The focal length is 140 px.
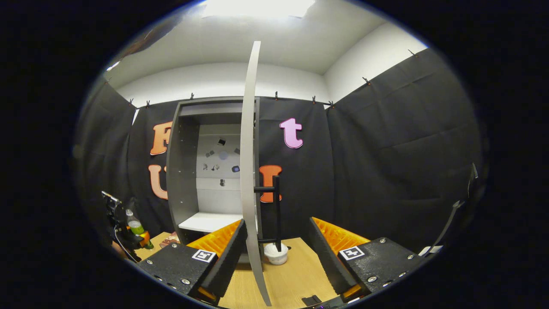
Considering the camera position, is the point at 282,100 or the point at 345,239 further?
the point at 282,100

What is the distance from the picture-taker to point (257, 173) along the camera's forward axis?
533 mm

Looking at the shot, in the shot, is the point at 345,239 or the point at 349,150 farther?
the point at 349,150

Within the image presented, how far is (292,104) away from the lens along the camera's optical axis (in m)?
1.163

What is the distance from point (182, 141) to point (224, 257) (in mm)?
699

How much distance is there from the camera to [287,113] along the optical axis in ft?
3.700

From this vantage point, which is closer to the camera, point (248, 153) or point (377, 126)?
point (248, 153)

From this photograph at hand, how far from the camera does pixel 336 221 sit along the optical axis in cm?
103.1

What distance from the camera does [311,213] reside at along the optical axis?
3.363 feet

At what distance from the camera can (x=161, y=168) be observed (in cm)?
79.8

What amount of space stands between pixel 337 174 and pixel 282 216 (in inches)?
24.54

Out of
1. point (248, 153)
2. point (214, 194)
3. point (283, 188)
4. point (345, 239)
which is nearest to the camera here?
point (345, 239)

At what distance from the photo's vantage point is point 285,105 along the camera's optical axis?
1.142 metres

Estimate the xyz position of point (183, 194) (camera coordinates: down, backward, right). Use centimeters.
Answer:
(22.0, -58.0, -48.6)

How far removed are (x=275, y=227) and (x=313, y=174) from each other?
1.872ft

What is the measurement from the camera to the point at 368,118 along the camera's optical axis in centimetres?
84.1

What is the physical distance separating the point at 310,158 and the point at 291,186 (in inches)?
12.01

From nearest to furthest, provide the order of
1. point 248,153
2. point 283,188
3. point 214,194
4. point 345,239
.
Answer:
point 345,239 < point 248,153 < point 214,194 < point 283,188

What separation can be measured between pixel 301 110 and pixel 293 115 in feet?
0.347

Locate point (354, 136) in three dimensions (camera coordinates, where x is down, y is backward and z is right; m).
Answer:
(-0.200, -0.993, 0.654)

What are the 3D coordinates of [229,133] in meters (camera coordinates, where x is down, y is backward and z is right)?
(-0.168, -0.791, -0.280)

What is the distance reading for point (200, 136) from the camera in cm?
75.4

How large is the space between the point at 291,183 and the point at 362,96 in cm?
101.8
